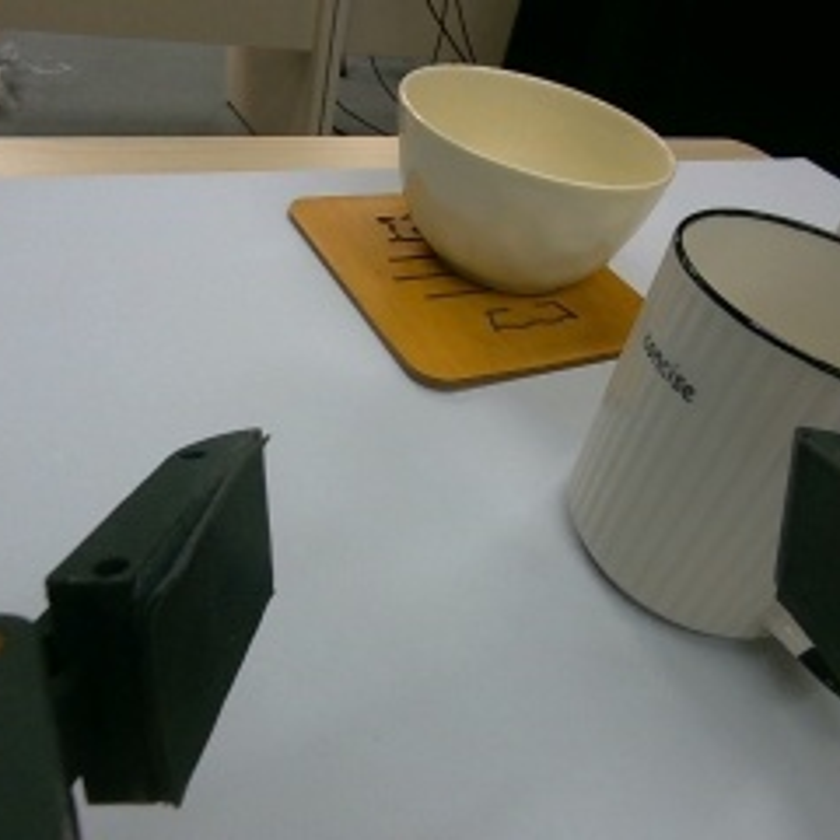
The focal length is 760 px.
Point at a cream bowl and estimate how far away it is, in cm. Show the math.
Pixel: (512, 215)
Endpoints: (399, 144), (638, 223)
Apparent span = √((638 - 399)² + (223 - 144)²) = 252 px
Actual span ≈ 10.0 cm
Depth = focal length × actual span / apparent span = 760 × 10.0 / 252 = 30.2 cm
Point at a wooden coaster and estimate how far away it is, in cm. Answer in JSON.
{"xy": [467, 337], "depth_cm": 30.1}
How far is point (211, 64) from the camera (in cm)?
228.1
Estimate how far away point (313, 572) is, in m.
0.206
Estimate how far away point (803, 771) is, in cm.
19.6
